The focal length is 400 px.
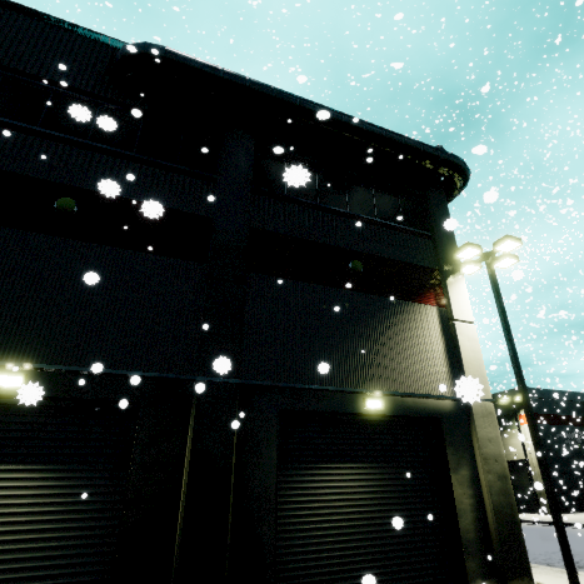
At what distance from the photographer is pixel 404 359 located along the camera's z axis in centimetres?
1183

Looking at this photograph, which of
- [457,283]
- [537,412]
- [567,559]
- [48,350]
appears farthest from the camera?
[537,412]

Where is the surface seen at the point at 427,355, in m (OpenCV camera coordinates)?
(4.19, 1.93, 12.22)

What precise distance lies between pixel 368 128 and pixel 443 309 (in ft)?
22.2

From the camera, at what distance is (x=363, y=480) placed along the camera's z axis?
33.7 ft

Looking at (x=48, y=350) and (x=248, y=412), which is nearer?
(x=48, y=350)

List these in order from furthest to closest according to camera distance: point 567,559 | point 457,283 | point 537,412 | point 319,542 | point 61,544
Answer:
point 537,412, point 457,283, point 567,559, point 319,542, point 61,544

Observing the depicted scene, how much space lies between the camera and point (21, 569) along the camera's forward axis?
7.42 m

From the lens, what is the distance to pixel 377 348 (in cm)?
1162

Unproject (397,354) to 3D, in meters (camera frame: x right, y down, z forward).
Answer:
(3.15, 1.82, 11.80)

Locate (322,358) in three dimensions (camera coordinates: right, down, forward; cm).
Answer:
(85, 175, 1080)

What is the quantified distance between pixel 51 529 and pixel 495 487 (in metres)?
10.5

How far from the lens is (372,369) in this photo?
444 inches

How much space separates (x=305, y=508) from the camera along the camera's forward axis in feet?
31.2

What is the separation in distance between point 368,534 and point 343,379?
3587 millimetres

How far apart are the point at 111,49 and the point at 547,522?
3869 centimetres

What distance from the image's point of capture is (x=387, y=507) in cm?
1025

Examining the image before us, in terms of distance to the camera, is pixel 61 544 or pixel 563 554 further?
pixel 563 554

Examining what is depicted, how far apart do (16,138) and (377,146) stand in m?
10.6

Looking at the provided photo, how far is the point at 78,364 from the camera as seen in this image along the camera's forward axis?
8.61 metres

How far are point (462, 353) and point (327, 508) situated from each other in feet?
20.3

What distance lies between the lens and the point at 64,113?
1089 cm

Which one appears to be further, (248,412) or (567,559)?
(567,559)
